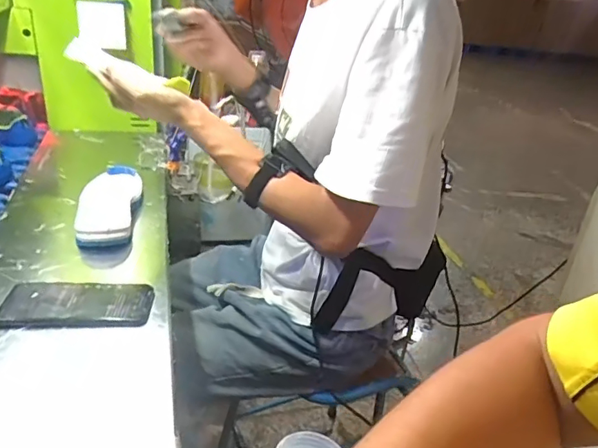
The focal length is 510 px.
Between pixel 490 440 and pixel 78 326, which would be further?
pixel 78 326

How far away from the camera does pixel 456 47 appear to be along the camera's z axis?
550mm

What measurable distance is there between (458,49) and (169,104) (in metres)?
0.351

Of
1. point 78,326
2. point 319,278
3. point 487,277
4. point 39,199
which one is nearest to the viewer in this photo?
point 78,326

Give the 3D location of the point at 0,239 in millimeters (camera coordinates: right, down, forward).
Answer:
(-414, 22, 740)

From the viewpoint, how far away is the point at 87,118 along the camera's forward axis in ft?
3.858

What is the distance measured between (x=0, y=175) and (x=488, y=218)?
202.9cm

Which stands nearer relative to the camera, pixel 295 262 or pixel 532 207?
pixel 295 262

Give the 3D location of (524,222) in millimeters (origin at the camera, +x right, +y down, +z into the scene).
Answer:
(1121, -8, 2440)

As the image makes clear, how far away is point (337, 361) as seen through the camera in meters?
0.777

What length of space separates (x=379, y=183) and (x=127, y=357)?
0.331m

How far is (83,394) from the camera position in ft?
1.713

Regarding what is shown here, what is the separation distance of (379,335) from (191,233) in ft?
1.781

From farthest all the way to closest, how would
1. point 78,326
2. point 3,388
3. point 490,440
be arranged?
point 78,326 → point 3,388 → point 490,440

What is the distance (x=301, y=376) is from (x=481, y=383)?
1.600 ft

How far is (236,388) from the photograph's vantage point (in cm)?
79.1

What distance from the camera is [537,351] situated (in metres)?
0.354

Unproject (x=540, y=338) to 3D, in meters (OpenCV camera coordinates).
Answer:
(0.179, 0.085, 0.363)

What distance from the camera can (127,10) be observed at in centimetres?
108.4

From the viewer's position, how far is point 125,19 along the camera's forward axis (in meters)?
1.079

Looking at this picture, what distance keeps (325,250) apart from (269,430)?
0.836m

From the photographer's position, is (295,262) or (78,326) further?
(295,262)

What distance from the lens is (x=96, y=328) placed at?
0.589 metres
